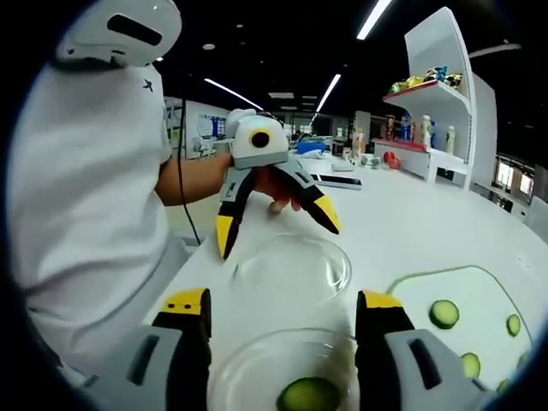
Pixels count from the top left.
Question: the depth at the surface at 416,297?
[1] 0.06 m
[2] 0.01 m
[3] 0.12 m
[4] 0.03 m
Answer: 3

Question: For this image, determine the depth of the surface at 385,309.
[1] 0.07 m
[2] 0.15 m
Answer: 1

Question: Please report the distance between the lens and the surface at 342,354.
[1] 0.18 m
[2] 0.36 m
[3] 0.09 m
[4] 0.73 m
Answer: 3

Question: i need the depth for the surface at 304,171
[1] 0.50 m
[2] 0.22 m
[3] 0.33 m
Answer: 2

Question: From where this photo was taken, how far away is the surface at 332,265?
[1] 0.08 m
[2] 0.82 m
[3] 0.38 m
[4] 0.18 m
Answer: 4

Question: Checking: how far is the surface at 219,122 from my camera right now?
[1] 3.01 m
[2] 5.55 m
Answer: 2

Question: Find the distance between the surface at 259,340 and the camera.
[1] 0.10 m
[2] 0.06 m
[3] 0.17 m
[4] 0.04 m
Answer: 1

